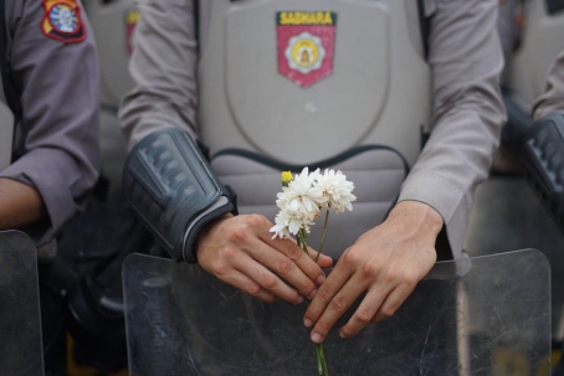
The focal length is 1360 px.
[request] Does the camera see the white chrysanthemum flower at (302, 196) from a shorter distance than the police emblem at (306, 45)?
[reply] Yes
[request] Please report the distance between the lens and the point at (45, 20). Use meters.
[reply] 1.82 m
[request] Which is closer to where the photo was taken from, the point at (231, 60) or the point at (406, 241)?
[reply] The point at (406, 241)
[request] How far away does the point at (78, 60) sit from the point where this was shot, in meters?
[reply] 1.83 m
[request] How far off is the white chrysanthemum flower at (302, 196) from the point at (45, 20), in meters?
[reply] 0.60 m
